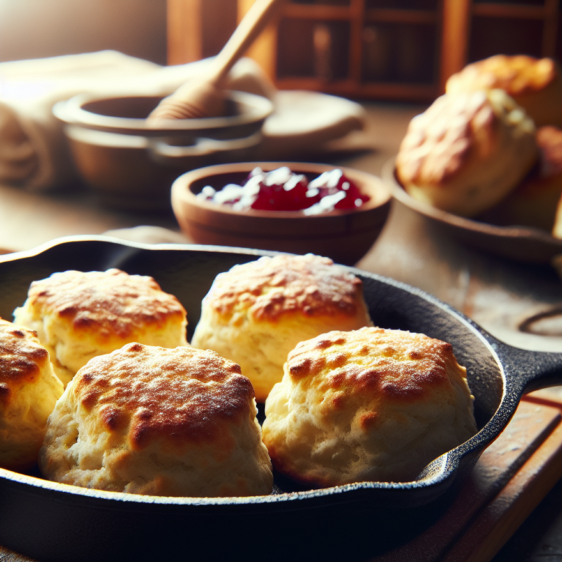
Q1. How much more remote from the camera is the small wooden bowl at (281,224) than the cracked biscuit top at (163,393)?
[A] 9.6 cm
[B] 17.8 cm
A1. B

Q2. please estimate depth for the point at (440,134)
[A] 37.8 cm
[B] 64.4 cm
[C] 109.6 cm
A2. B

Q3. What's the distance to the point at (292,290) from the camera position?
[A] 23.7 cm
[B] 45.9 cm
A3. B

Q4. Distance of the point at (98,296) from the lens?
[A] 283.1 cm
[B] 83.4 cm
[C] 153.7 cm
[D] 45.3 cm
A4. D

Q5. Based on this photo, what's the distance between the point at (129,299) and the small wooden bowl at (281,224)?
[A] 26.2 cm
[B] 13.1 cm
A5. B

